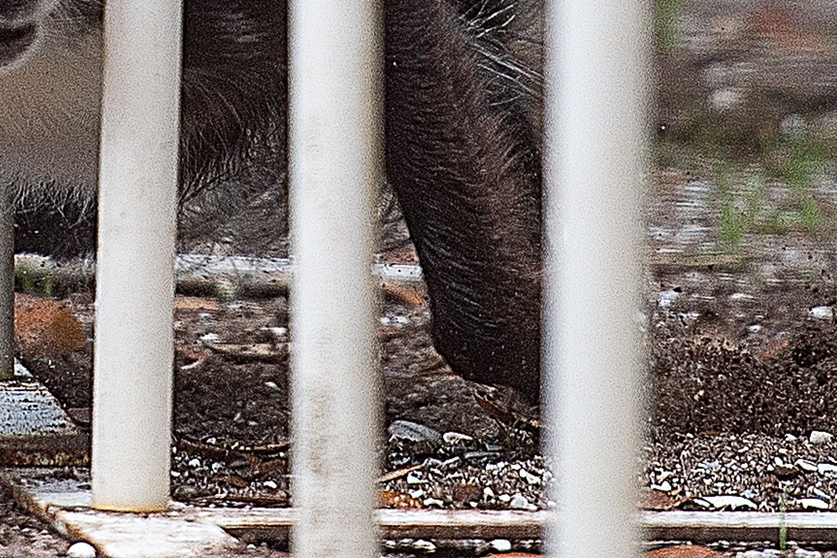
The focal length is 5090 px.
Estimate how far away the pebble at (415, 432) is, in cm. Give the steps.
Opposite edges: (388, 427), (442, 441)
Real span ≈ 6.5 cm
Span in pixels = √((442 − 388)² + (441 − 427)²) = 56 px
Distance = focal length × real span / span in pixels = 5090 × 6.5 / 56 = 590.8 cm
